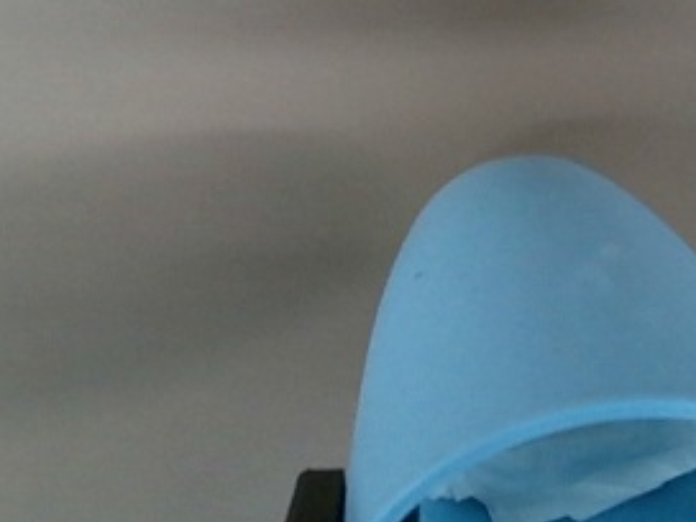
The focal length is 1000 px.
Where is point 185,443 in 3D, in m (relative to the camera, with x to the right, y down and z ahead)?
(-0.051, 0.057, 0.327)

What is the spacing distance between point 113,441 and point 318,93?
0.13m

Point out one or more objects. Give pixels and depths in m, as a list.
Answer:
- cup (589, 374): 0.127 m

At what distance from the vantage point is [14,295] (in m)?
0.30

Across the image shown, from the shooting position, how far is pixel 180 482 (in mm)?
334

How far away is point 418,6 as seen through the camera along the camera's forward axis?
0.855 ft

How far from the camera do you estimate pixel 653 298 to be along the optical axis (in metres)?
0.15

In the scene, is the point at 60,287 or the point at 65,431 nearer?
the point at 60,287

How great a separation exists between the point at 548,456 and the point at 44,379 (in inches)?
6.85

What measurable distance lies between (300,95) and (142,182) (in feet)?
0.17

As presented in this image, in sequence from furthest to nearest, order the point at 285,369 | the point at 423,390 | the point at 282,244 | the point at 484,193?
the point at 285,369, the point at 282,244, the point at 484,193, the point at 423,390

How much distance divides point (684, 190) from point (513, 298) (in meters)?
0.16

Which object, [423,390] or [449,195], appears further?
[449,195]

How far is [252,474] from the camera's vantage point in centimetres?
33.3

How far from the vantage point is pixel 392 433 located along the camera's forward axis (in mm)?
142

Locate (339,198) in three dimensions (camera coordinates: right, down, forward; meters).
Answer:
(-0.002, -0.018, 0.287)

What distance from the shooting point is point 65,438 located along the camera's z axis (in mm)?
326

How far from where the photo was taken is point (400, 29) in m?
0.26
